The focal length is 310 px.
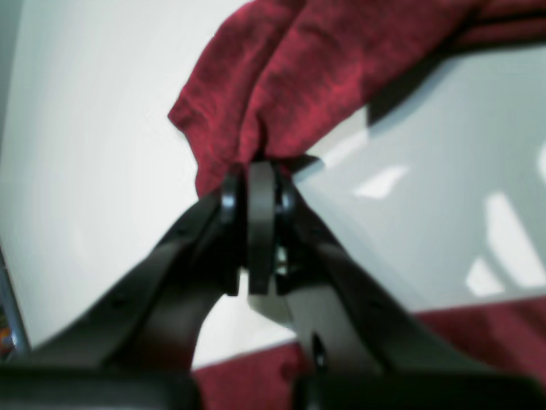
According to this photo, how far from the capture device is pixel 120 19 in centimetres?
17.1

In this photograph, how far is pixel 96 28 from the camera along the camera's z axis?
0.190 m

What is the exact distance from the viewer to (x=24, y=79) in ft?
0.976

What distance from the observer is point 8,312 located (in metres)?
0.465

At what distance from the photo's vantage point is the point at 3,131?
1.253ft

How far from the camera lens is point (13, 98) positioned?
330 mm

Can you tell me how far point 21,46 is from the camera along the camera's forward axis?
290mm

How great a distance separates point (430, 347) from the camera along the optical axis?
0.183 ft
